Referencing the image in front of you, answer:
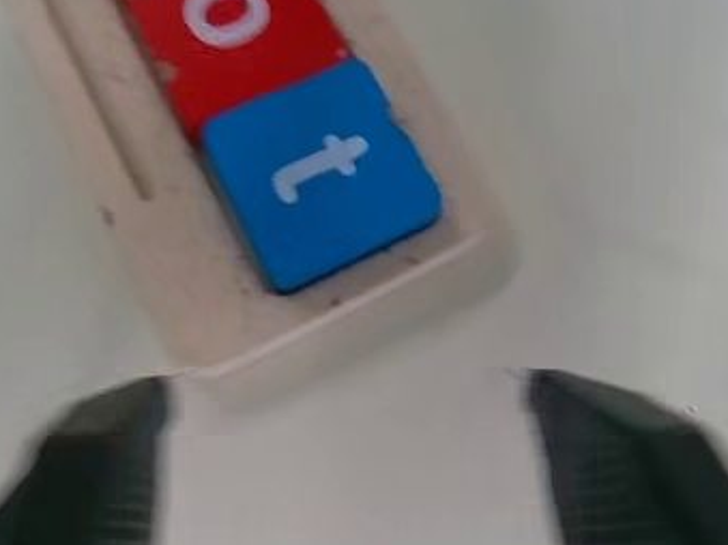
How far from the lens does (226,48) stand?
0.156m

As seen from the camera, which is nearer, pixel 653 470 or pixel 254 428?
pixel 653 470

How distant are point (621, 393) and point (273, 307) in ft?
0.231

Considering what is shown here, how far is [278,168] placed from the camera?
148 mm

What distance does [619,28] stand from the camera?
0.173m

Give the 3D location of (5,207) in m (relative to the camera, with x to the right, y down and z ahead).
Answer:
(-0.068, -0.012, 0.158)

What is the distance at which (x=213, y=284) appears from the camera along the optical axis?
14.8cm

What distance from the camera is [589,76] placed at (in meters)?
0.168

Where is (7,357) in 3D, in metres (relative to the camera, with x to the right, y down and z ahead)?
(-0.065, 0.015, 0.150)

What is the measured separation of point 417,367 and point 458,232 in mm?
26

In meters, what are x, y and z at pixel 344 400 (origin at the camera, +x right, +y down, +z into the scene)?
(-0.003, 0.022, 0.142)

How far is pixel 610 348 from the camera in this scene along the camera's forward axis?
5.88 inches

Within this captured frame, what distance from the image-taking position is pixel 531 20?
0.171 metres

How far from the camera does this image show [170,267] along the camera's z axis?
0.150m

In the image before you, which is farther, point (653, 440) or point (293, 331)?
point (293, 331)

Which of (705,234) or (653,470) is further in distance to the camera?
(705,234)

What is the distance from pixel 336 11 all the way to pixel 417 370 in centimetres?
6.9

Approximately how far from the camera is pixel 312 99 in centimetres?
15.2

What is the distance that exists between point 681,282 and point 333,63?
73 millimetres

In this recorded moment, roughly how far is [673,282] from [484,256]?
0.034 m

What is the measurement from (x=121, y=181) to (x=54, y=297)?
2.5 cm
